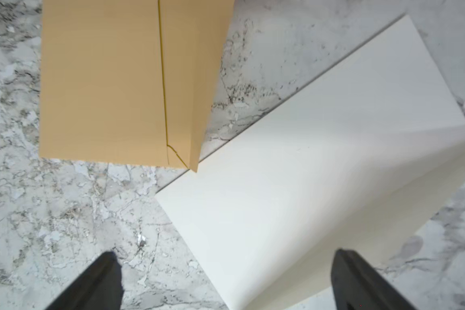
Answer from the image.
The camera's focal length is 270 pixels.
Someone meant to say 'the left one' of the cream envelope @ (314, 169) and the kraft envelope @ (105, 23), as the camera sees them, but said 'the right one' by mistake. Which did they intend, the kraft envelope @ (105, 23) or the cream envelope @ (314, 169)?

the kraft envelope

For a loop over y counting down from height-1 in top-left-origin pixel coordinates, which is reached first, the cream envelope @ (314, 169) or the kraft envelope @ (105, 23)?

the cream envelope

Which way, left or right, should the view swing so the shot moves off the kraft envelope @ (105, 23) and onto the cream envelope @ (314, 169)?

right

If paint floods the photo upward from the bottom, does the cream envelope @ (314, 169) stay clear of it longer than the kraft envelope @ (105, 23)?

no

